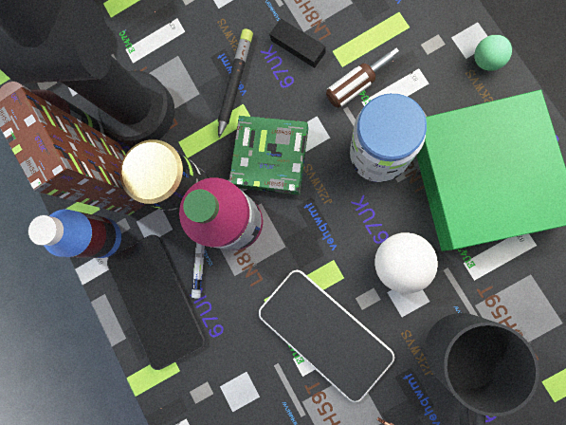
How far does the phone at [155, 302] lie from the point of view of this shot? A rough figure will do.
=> Approx. 22 in.
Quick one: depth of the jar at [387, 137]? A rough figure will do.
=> Approx. 17 in.
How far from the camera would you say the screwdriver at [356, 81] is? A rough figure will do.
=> Approx. 21 in.
